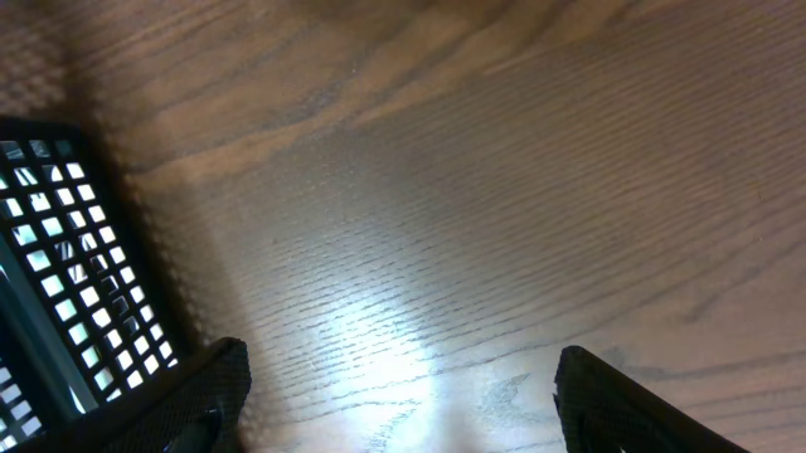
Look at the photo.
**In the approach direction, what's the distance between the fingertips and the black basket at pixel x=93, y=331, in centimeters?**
8.0 centimeters or so.

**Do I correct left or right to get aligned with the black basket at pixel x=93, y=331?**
From what I can see, left.

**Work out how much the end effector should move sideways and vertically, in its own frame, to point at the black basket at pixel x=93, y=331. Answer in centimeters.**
Shift 14.4 centimeters to the left and 5.4 centimeters down.

